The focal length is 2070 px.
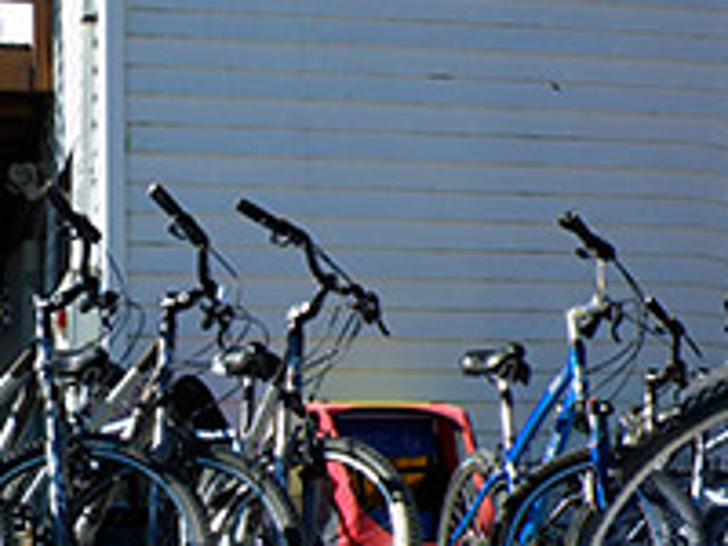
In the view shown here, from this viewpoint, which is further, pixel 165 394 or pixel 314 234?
pixel 314 234

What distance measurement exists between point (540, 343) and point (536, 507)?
3480 millimetres

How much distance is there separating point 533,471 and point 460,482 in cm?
57

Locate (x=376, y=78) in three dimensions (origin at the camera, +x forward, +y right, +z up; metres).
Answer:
(9.53, 0.06, 0.89)

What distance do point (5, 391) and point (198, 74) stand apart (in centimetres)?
367

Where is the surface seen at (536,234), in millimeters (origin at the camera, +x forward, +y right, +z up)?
(9607, 806, 177)

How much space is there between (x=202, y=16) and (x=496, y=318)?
192cm

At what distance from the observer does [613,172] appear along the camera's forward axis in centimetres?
969

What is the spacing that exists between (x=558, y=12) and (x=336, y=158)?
129 centimetres

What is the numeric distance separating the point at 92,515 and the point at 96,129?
165 inches

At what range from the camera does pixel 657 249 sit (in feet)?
31.9

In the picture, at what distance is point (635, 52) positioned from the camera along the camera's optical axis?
385 inches

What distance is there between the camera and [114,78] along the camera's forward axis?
9.20 meters

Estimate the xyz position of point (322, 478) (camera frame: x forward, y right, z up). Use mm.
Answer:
(5905, -119, -589)

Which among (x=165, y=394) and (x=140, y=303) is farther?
(x=140, y=303)

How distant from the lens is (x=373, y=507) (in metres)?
6.26

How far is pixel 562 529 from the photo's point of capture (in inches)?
243

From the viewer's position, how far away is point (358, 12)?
9.55 metres

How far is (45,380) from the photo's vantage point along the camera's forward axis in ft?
17.9

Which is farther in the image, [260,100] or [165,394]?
[260,100]

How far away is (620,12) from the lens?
32.1ft
